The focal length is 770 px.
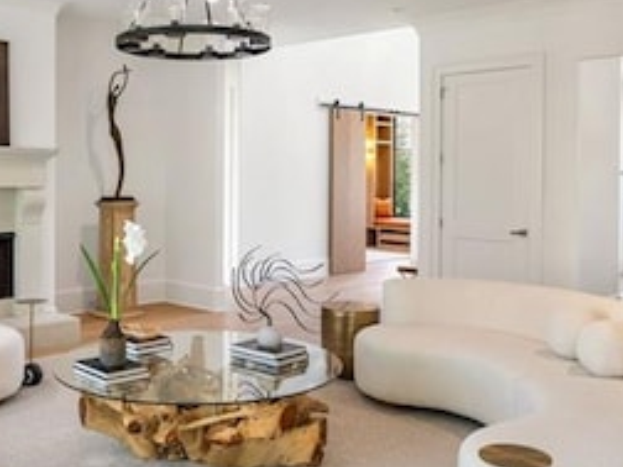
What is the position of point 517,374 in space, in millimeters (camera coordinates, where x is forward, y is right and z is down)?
(4042, 1001, 685)

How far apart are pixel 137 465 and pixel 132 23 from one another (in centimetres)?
213

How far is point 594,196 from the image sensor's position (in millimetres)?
6777

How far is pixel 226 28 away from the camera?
344 centimetres

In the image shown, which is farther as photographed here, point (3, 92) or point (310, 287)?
point (310, 287)

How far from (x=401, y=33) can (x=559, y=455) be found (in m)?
8.44

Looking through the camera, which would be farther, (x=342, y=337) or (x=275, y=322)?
(x=275, y=322)

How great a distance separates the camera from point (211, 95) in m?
8.00

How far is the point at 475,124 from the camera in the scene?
6.97 metres

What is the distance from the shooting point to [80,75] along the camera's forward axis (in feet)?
23.9

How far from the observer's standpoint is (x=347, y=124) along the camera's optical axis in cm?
1019

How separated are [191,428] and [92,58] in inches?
192

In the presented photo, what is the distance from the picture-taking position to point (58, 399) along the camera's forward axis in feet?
15.3

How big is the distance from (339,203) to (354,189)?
0.37 m

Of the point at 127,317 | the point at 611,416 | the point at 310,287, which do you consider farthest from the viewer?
the point at 310,287

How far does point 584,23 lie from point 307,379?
4.10m

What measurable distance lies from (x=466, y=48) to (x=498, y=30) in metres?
0.32

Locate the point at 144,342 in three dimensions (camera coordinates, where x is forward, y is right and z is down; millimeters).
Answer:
(4163, -914, 582)

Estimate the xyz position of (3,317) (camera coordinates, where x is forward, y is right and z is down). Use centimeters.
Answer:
(604, -248, 67)

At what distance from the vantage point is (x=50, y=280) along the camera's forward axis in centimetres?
624

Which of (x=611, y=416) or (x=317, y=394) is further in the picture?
(x=317, y=394)

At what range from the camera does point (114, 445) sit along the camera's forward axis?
3.96 m

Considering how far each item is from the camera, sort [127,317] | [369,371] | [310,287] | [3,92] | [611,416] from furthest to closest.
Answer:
[310,287] → [127,317] → [3,92] → [369,371] → [611,416]
